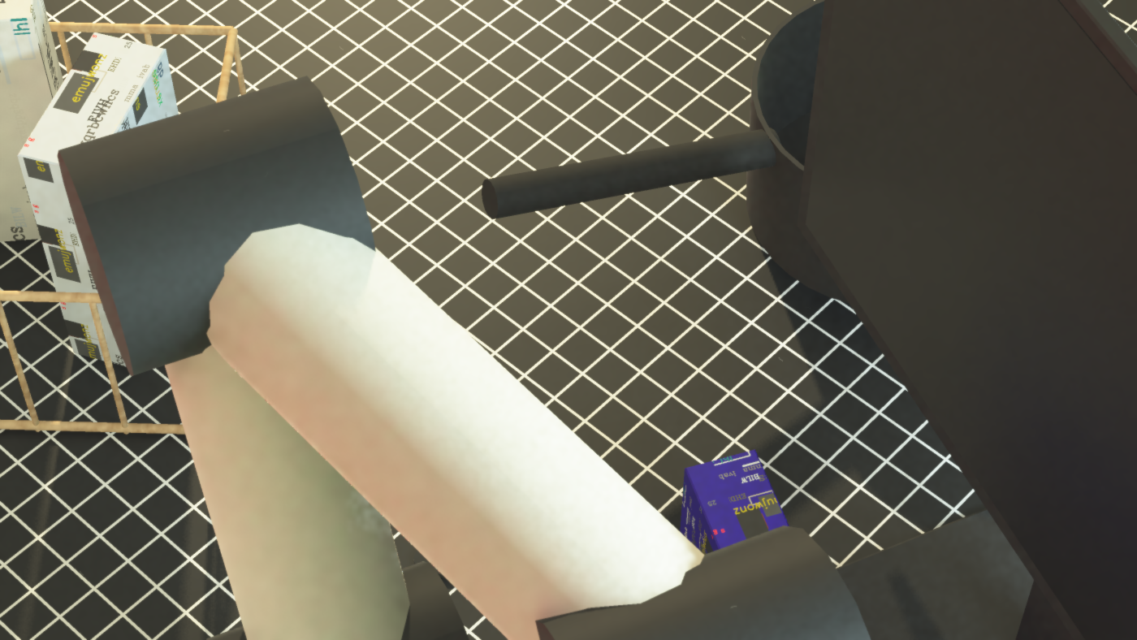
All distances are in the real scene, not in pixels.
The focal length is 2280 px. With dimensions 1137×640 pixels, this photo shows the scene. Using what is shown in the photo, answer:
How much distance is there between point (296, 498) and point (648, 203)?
492 mm

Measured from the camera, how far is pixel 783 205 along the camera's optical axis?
1.285 m

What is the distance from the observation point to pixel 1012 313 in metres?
1.004

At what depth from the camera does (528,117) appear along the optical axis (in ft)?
4.592

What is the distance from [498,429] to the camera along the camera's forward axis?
0.826 meters

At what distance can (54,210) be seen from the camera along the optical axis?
1184 millimetres

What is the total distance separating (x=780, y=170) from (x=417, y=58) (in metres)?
0.281

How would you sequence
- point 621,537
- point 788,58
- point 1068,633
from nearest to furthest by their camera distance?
1. point 621,537
2. point 1068,633
3. point 788,58

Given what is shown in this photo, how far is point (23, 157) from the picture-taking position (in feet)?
3.792

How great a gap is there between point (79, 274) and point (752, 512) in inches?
15.23

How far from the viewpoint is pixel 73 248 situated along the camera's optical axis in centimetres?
120.5

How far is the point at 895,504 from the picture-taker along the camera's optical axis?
1.226 metres

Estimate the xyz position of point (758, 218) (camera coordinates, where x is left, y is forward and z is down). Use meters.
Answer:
(-0.111, 1.327, -0.059)

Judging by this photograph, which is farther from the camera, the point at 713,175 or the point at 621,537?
the point at 713,175

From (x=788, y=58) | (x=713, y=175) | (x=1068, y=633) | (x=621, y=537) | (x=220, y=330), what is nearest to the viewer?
(x=621, y=537)

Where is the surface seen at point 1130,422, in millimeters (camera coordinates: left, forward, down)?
(-231, 935, 42)

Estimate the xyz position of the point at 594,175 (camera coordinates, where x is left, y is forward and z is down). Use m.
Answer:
(-0.014, 1.219, -0.077)

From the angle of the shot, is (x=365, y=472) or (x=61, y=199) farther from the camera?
(x=61, y=199)

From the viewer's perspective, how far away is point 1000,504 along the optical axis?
1.084 m

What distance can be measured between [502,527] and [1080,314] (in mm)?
281

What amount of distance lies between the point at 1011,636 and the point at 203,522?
1.407 ft

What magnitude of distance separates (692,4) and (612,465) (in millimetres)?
361
